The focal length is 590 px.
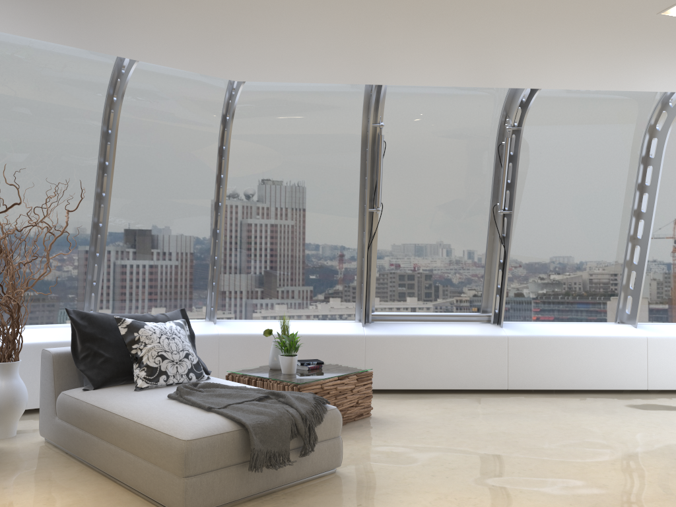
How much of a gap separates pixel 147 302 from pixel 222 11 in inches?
138

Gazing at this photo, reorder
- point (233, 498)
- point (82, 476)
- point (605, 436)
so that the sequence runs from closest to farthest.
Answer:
point (233, 498) < point (82, 476) < point (605, 436)

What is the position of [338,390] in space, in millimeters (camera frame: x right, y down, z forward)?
(3, 1138, 4865)

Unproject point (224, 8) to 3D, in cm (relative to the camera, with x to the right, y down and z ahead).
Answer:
(-70, -151, 362)

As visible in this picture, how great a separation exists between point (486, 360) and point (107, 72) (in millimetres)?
4702

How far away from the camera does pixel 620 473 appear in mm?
3781

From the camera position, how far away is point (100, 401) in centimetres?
380

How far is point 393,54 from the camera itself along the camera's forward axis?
4340 millimetres

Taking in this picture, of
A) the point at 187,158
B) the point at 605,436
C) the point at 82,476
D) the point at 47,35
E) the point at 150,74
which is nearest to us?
the point at 82,476

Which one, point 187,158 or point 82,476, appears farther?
point 187,158

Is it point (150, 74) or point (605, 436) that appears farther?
point (150, 74)

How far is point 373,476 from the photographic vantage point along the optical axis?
3683mm

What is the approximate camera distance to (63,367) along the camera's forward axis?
4.29 metres

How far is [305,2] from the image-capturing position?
3531 millimetres

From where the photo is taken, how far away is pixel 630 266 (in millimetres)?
6699

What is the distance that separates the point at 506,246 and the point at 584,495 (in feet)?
10.9

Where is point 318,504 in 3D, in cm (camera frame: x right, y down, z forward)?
(-11, 138, 323)

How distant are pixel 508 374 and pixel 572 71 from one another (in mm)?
3194

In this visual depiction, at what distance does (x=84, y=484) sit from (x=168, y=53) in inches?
118

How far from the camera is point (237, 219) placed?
6405 millimetres

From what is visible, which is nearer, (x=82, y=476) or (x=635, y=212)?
(x=82, y=476)

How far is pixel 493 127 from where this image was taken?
20.5ft

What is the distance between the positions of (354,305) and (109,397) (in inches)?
132
